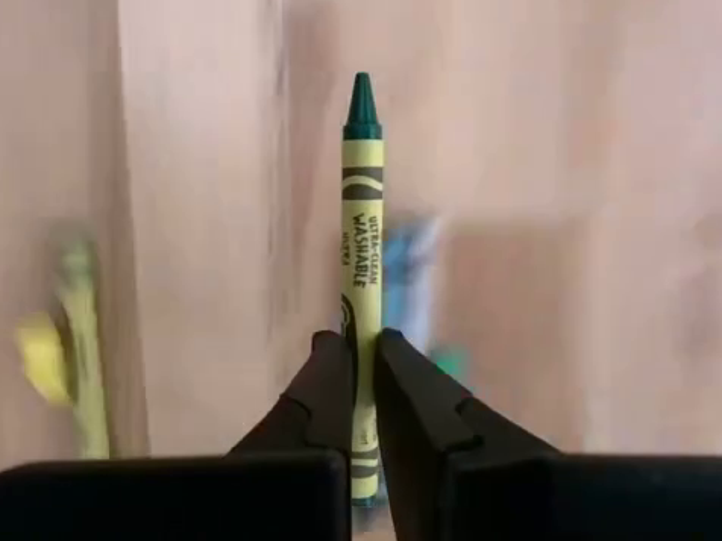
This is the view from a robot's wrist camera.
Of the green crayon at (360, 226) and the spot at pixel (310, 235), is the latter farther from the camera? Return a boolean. True
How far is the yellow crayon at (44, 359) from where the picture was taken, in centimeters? 13.0 centimeters.
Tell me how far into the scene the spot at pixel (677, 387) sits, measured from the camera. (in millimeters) 158 millimeters.
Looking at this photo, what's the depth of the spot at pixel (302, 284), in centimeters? 14.0 centimeters.
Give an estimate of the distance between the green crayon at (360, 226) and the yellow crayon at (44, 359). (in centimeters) 9.9 centimeters.
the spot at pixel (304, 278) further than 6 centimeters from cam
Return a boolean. True
